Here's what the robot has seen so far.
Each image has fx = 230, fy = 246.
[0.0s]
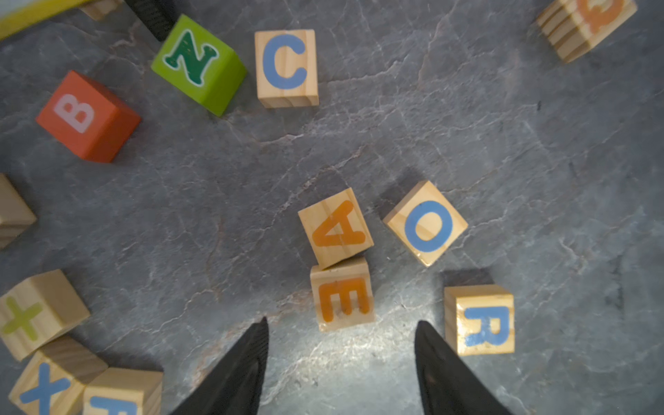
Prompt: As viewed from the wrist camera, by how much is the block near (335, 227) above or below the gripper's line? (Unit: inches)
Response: Up 1.0 inches

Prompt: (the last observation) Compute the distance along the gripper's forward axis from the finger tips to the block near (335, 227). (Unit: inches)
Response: 1.4 inches

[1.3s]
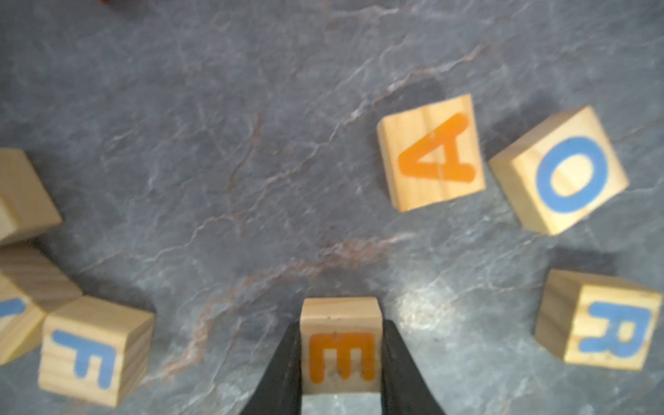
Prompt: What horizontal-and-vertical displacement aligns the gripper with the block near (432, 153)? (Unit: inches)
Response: Right 1.3 inches, up 2.7 inches

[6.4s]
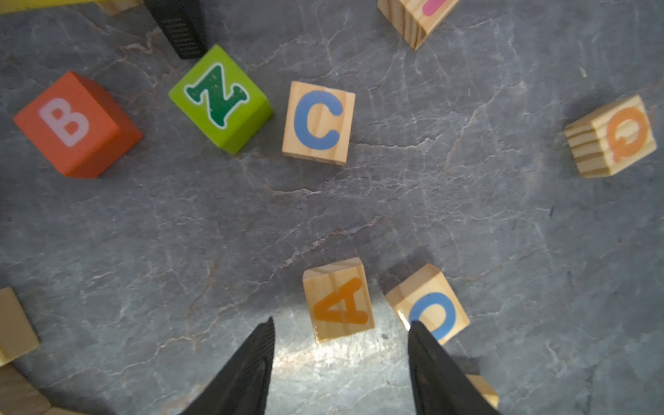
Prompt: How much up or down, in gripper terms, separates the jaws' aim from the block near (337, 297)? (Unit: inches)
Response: Up 0.1 inches

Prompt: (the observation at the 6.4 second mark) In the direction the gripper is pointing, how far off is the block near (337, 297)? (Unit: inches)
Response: 0.7 inches

